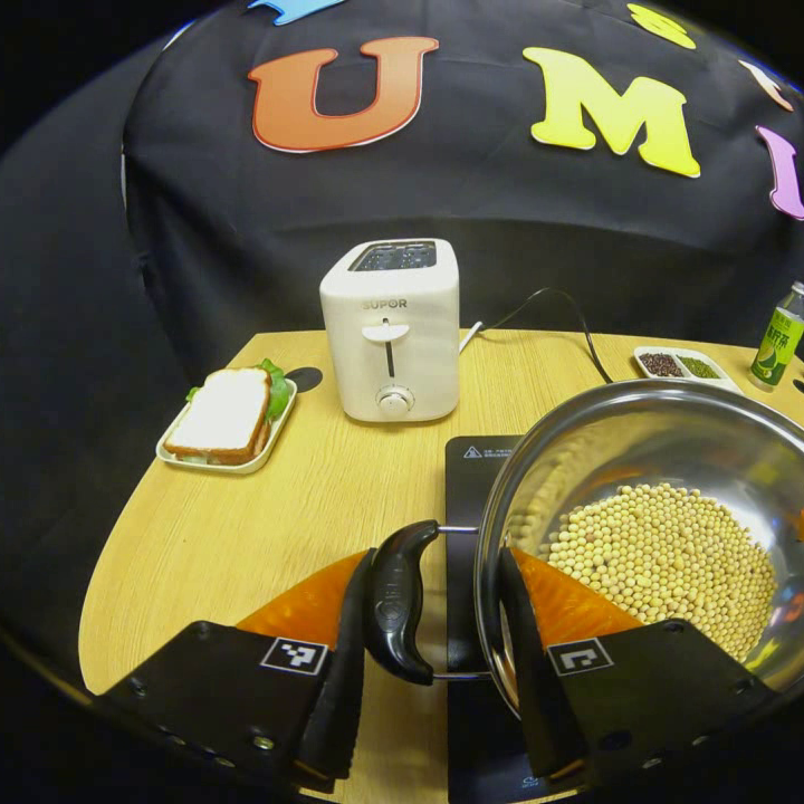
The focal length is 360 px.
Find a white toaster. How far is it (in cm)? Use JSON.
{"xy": [393, 283], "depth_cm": 25.9}
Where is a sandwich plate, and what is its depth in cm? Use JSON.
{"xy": [170, 459], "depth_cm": 26.4}
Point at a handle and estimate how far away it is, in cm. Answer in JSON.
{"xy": [393, 573], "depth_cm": 11.6}
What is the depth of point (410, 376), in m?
0.308
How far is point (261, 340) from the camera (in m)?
0.503
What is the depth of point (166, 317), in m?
0.480
